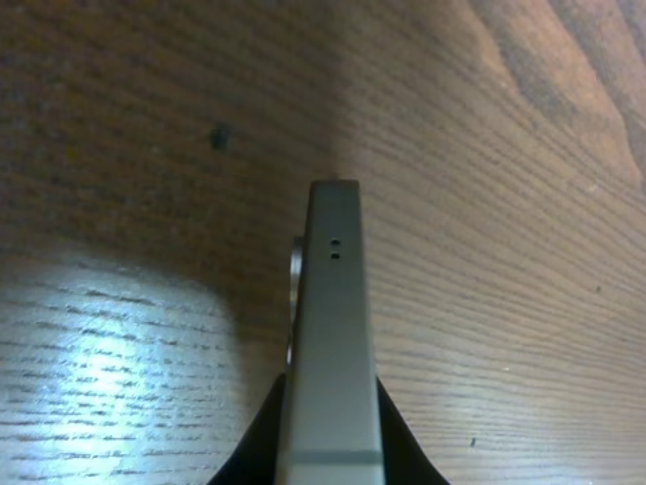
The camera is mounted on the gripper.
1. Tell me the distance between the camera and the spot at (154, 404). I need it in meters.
0.105
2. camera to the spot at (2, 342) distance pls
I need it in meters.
0.085
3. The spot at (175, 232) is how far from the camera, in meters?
0.090
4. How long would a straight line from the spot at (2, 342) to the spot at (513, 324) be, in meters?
0.151
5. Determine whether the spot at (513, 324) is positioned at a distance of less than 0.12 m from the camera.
No
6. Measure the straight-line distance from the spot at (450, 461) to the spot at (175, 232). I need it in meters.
0.155
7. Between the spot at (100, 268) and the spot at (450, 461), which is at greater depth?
spot at (450, 461)
